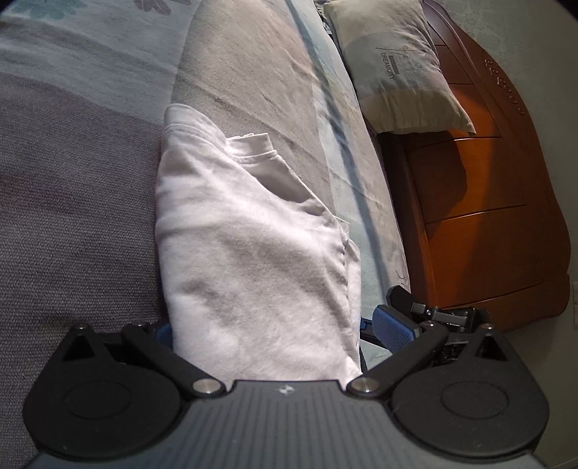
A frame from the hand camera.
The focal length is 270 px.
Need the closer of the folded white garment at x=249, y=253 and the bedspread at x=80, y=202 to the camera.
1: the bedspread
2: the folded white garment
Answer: 1: the bedspread
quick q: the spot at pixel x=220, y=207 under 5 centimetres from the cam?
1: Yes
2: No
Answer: 2: No
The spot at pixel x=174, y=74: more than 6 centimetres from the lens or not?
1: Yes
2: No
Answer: 1: Yes
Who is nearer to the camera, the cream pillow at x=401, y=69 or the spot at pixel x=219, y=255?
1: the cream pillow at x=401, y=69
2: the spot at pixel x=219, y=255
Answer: 2: the spot at pixel x=219, y=255
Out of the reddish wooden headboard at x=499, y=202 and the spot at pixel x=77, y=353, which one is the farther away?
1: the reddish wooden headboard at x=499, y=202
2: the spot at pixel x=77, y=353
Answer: 1: the reddish wooden headboard at x=499, y=202
